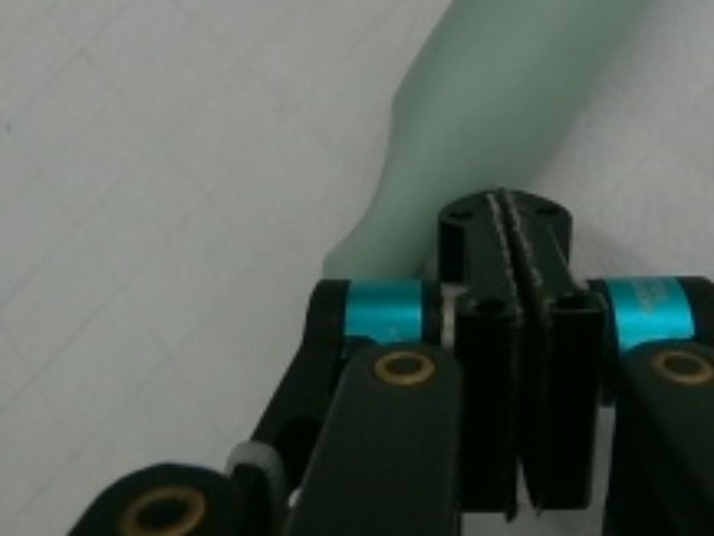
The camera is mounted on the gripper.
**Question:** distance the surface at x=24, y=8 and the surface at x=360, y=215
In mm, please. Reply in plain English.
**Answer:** The real-world distance between the surface at x=24, y=8 and the surface at x=360, y=215 is approximately 117 millimetres.

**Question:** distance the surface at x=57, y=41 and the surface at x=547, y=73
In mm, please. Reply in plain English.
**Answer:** The real-world distance between the surface at x=57, y=41 and the surface at x=547, y=73 is approximately 127 millimetres.

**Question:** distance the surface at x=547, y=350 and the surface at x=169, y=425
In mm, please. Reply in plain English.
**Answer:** The real-world distance between the surface at x=547, y=350 and the surface at x=169, y=425 is approximately 81 millimetres.

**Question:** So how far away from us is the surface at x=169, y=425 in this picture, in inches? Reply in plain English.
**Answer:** The distance from the camera to the surface at x=169, y=425 is 5.1 inches.

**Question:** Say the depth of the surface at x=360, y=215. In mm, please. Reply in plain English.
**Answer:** The z-distance from the camera to the surface at x=360, y=215 is 126 millimetres.

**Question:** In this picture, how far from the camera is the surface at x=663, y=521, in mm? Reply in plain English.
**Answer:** The z-distance from the camera to the surface at x=663, y=521 is 63 millimetres.

